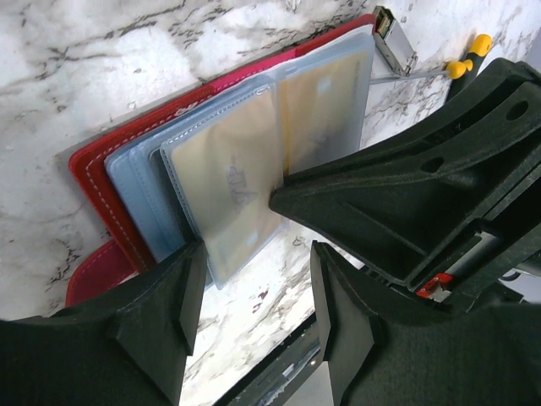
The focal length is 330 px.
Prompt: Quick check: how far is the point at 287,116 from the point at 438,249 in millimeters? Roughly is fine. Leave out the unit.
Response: 91

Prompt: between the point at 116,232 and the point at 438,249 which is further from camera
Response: point at 438,249

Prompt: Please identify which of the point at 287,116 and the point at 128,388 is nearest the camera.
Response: point at 128,388

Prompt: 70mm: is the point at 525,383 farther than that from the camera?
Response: no

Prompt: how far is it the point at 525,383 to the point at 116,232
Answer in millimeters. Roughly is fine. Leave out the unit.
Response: 123

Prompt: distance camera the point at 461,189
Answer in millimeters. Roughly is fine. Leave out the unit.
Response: 133

